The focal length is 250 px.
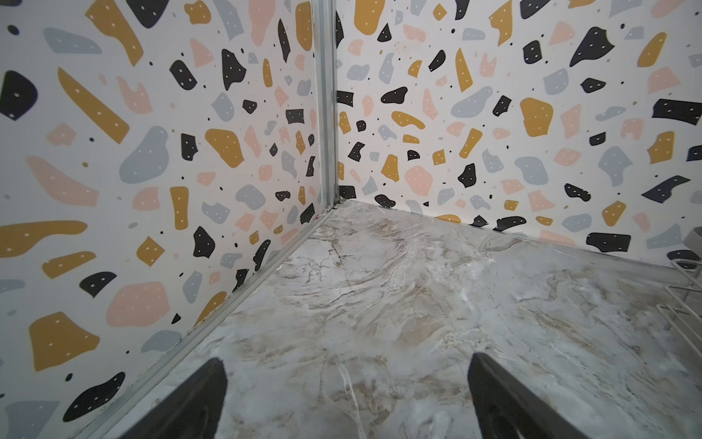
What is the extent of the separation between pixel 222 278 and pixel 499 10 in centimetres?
55.6

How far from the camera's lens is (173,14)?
0.267 meters

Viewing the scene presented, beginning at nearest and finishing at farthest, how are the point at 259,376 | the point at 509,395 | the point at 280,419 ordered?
1. the point at 509,395
2. the point at 280,419
3. the point at 259,376

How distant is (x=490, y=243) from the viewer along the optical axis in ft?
1.425

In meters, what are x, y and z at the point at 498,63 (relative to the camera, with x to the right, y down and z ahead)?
(0.232, -0.229, 0.407)

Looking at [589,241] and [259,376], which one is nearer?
[259,376]

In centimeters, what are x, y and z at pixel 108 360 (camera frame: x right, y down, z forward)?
(-25.6, 13.9, 25.1)

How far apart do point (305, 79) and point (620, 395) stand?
0.573 meters

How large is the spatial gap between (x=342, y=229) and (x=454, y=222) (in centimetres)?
22.1

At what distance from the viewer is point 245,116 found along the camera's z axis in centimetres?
36.8

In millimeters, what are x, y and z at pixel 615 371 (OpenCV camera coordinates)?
(267, 143, 248)

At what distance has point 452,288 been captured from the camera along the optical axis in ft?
1.096

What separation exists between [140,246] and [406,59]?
0.476 metres

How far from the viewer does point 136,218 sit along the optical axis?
0.852 ft

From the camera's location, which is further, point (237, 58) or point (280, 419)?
point (237, 58)

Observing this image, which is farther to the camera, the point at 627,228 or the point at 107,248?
the point at 627,228

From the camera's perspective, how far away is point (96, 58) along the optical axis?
21.8 centimetres

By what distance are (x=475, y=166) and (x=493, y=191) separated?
2.25 inches

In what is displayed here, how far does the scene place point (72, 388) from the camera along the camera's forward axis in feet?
0.744

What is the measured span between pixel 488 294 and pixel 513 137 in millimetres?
267

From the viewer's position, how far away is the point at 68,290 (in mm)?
217

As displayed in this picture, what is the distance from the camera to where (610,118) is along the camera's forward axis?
0.382 metres

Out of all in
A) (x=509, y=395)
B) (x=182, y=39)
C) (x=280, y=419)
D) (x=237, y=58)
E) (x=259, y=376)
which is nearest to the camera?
(x=509, y=395)
